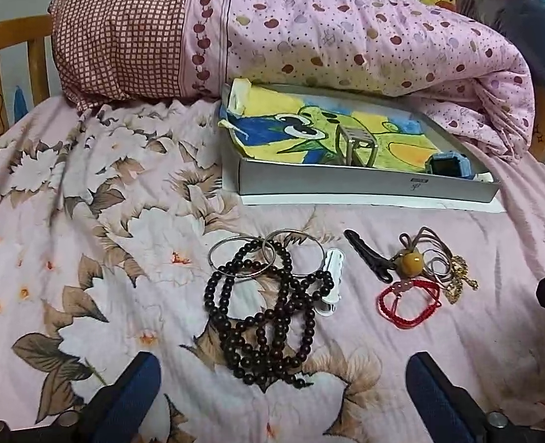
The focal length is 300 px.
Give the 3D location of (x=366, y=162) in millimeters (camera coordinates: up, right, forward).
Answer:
(63, 95, 294)

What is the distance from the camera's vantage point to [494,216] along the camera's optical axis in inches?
11.94

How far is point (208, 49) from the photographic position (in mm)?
368

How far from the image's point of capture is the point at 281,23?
361 mm

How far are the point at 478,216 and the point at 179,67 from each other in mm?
443

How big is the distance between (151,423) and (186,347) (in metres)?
0.042

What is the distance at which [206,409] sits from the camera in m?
0.115

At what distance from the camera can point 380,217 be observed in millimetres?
258

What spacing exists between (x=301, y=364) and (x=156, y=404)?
77 millimetres

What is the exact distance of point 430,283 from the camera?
0.200 meters

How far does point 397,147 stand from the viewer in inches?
15.78

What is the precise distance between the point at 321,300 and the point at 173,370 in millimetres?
95

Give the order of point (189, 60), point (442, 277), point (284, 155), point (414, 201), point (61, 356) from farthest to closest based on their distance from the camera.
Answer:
point (189, 60), point (284, 155), point (414, 201), point (442, 277), point (61, 356)

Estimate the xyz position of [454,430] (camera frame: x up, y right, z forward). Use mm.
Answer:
(-56, 52, 57)

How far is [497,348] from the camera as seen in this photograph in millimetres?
156

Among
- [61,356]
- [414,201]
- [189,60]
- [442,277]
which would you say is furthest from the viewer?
[189,60]

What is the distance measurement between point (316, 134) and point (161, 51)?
256 millimetres

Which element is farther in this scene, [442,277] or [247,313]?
[442,277]

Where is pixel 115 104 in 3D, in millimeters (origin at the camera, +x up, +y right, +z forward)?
(210, -264, 436)

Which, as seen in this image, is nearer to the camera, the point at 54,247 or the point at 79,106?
the point at 54,247

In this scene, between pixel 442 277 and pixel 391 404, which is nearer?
pixel 391 404

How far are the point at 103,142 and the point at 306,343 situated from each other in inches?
13.00

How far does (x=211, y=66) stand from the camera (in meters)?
0.383
